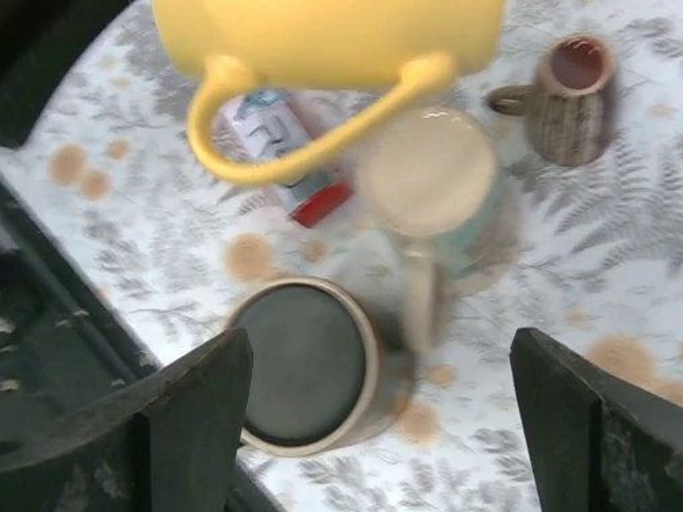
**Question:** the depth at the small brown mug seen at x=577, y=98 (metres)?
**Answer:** 0.343 m.

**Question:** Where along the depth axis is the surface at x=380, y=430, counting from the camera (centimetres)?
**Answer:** 40.6 cm.

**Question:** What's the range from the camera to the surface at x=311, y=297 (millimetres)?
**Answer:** 340 mm.

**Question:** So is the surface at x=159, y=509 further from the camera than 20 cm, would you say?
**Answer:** No.

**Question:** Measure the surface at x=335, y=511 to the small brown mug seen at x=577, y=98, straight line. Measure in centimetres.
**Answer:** 32.3 cm.

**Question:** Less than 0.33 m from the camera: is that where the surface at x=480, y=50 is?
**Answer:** Yes.

